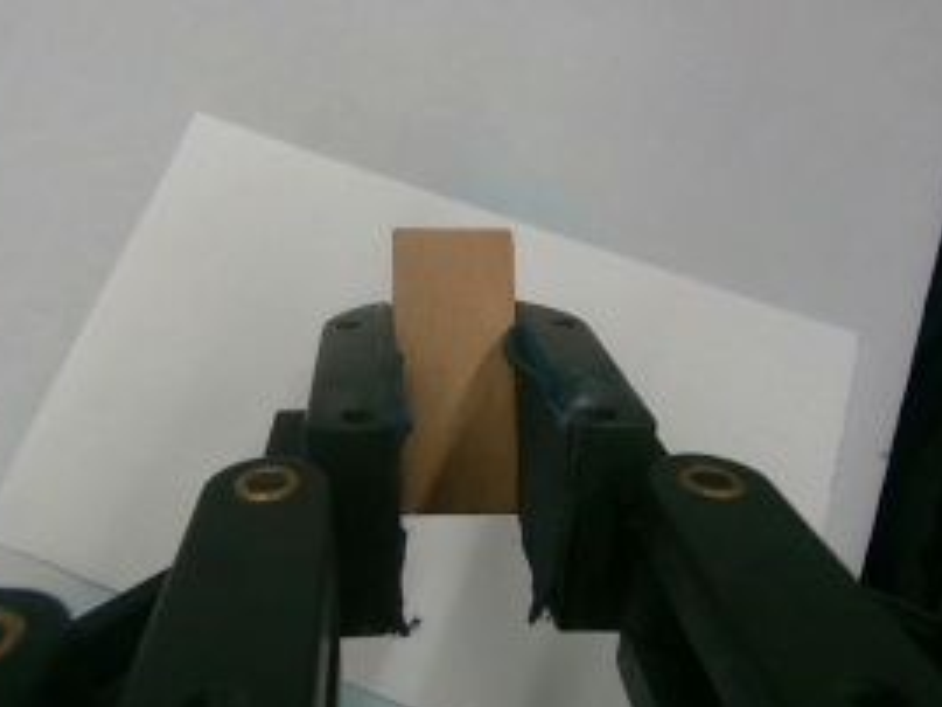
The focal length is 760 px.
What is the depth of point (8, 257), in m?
0.16
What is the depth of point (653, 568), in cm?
8.0
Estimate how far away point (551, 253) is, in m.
0.16
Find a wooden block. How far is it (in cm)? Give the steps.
Location: (456, 369)
Edge pixels: (455, 229), (455, 512)
Apparent size = 512 − 229 = 283 px
True size ≈ 3.9 cm
Depth = focal length × true size / apparent size = 760 × 3.9 / 283 = 10.5 cm
